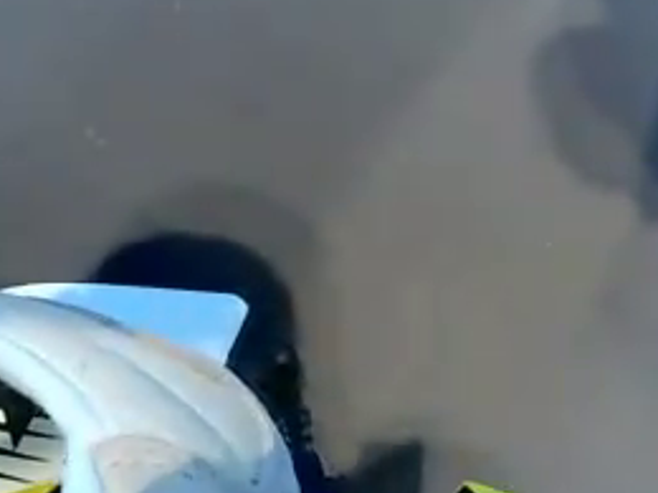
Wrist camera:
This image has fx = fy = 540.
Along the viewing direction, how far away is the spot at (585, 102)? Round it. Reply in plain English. The range from the camera to the spot at (585, 102) is 19 cm.
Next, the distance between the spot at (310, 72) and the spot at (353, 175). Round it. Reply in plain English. The 3D distance between the spot at (310, 72) and the spot at (353, 175) comes to 4 cm.
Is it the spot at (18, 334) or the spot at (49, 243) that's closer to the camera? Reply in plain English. Measured from the camera, the closer of the spot at (18, 334) and the spot at (49, 243) is the spot at (18, 334).
